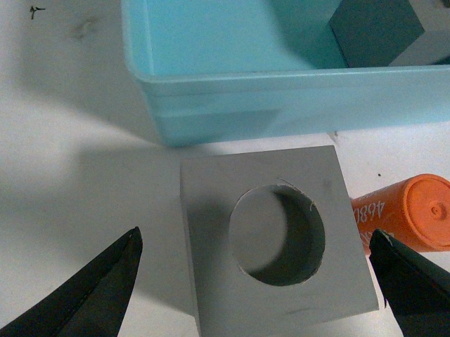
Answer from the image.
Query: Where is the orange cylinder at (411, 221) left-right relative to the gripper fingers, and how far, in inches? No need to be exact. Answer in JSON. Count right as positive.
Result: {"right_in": 4}
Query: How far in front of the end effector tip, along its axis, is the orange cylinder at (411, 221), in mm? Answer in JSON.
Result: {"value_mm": 44}
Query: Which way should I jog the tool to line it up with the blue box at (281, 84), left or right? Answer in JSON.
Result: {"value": "right"}
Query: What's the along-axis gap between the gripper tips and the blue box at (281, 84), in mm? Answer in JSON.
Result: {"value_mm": 74}
